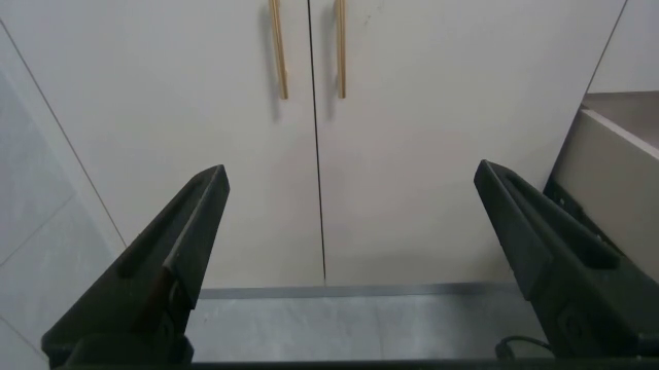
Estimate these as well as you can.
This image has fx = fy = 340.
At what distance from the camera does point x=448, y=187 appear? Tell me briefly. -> In camera coordinates, point x=448, y=187 has a depth of 58.7 cm.
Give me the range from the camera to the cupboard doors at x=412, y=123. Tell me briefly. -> From where the picture was taken, the cupboard doors at x=412, y=123 is about 51.3 cm away.
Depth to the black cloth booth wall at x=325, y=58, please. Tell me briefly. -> The camera can't see the black cloth booth wall from here.
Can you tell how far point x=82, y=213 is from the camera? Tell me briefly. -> Point x=82, y=213 appears at a camera distance of 59.6 cm.
